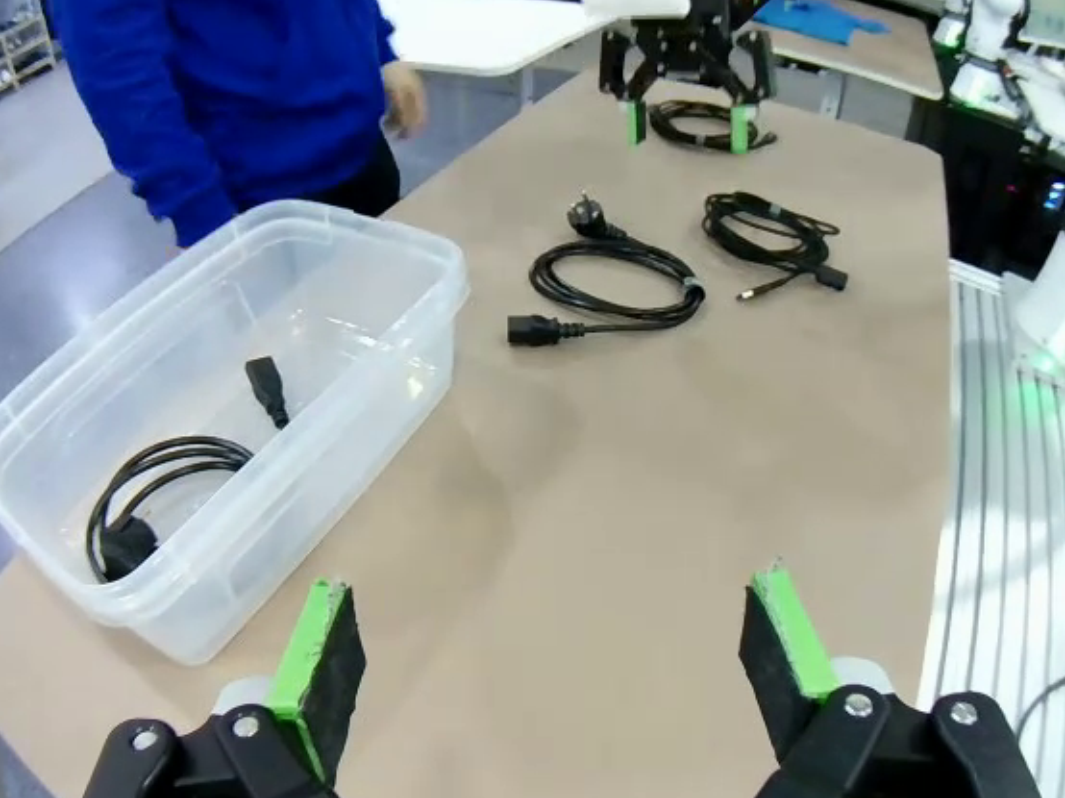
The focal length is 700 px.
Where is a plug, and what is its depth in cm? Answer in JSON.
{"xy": [535, 331], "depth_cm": 55.6}
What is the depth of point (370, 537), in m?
0.43
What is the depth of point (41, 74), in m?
4.33
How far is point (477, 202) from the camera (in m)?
0.74
